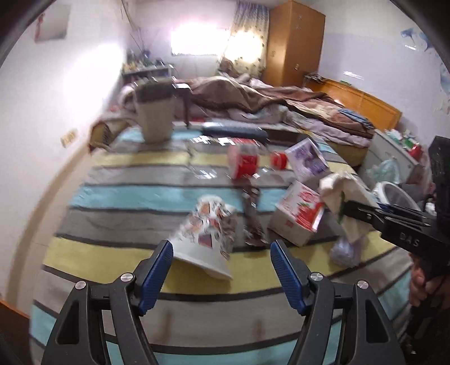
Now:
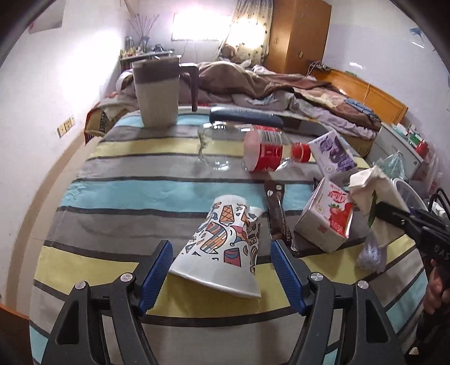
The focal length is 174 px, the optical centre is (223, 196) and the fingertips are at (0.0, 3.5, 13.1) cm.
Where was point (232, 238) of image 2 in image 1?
[206, 227]
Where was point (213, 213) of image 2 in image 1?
[195, 210]
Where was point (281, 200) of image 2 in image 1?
[257, 202]
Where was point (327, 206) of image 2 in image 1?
[295, 205]
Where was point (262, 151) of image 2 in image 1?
[240, 160]
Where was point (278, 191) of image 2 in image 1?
[253, 194]
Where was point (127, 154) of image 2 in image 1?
[128, 165]
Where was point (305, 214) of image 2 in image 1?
[275, 211]
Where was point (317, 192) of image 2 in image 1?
[288, 193]
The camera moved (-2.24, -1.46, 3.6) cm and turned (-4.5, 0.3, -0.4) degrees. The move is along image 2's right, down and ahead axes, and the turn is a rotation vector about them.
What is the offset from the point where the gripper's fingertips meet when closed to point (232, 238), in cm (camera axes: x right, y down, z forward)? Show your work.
Same point in image 1: (206, 227)
Lens distortion: small
With the camera's turn undone = (206, 227) rotated by (4.5, -0.3, 0.4) degrees = (205, 213)
Disparity in x = 205 − 232 = -27 px
Pixels from centre = 205 − 223 = -18 px
Depth = (focal length × move right − pixels from centre × move ahead) ÷ disparity = (174 × (-2.24) − (-18) × 3.6) ÷ (-27) = (-389.76 − (-64.8)) ÷ (-27) = -324.96 ÷ (-27) = 12.0 cm
Right of the camera = (x − centre x) × depth ÷ focal length = (232 − 223) × 12.0 ÷ 174 = 0.6 cm
Down from the camera = (y − centre y) × depth ÷ focal length = (238 − 196) × 12.0 ÷ 174 = 2.9 cm
Offset = (right, down, depth) − fingertips = (0.6, 2.9, 12.0) − (0.0, 3.5, 13.1) = (0.6, -0.6, -1.1) cm
Between the fingers? yes
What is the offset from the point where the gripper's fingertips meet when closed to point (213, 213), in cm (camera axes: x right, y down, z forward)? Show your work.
Same point in image 1: (195, 210)
Lens distortion: small
With the camera's turn undone = (195, 210) rotated by (4.5, -0.3, 0.4) degrees = (194, 196)
Disparity in x = 194 − 213 = -19 px
Pixels from centre = 194 − 223 = -29 px
Depth = (focal length × move right − pixels from centre × move ahead) ÷ disparity = (174 × (-2.24) − (-29) × 3.6) ÷ (-19) = (-389.76 − (-104.4)) ÷ (-19) = -285.36 ÷ (-19) = 15.0 cm
Right of the camera = (x − centre x) × depth ÷ focal length = (213 − 223) × 15.0 ÷ 174 = -0.9 cm
Down from the camera = (y − centre y) × depth ÷ focal length = (213 − 196) × 15.0 ÷ 174 = 1.5 cm
Offset = (right, down, depth) − fingertips = (-0.9, 1.5, 15.0) − (0.0, 3.5, 13.1) = (-0.9, -2.0, 1.9) cm
Between the fingers? no
